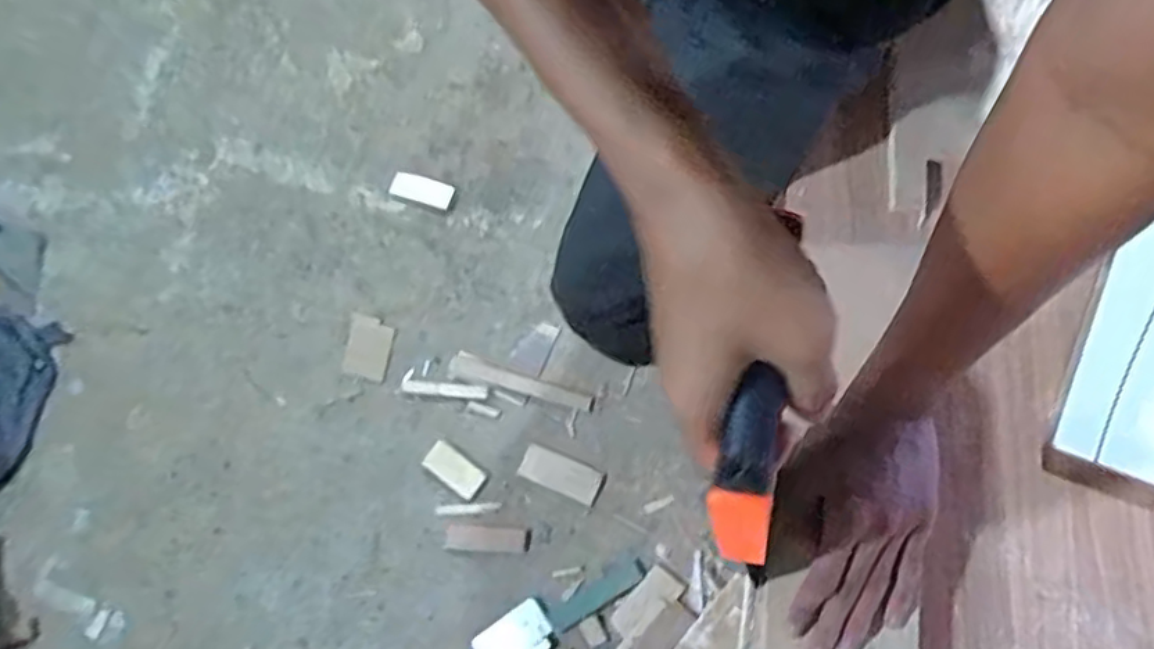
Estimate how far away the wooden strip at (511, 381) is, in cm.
136.7
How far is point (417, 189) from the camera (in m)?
1.382
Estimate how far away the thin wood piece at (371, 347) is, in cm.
139.2
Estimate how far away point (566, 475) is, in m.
1.325
